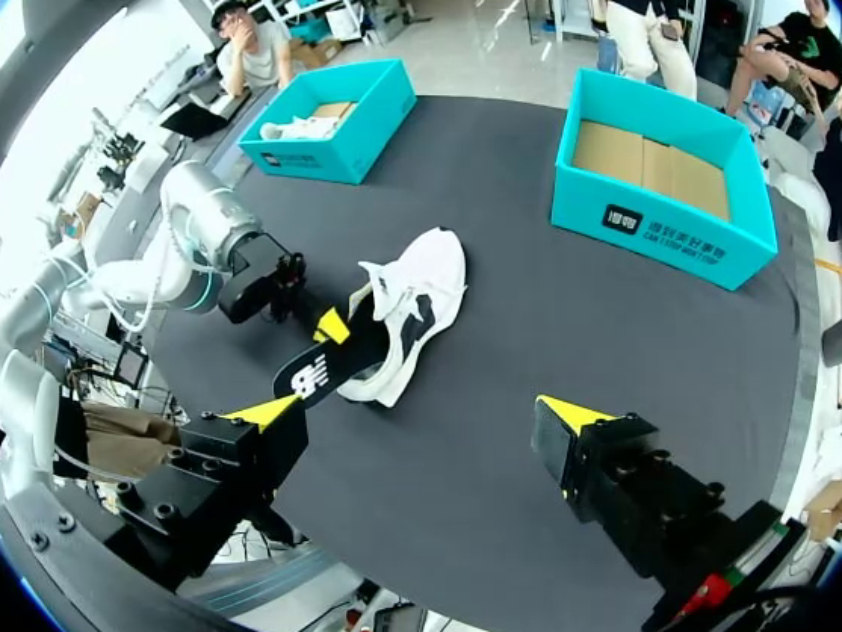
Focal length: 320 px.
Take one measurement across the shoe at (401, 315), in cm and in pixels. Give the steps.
Actual size ≈ 26.0 cm
Endpoints: (377, 401), (424, 234)
Size in the image = √((424 − 377)² + (401 − 234)²) = 173 px
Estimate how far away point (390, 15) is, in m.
2.471
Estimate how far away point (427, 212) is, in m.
0.569
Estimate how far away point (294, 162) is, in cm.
66.4
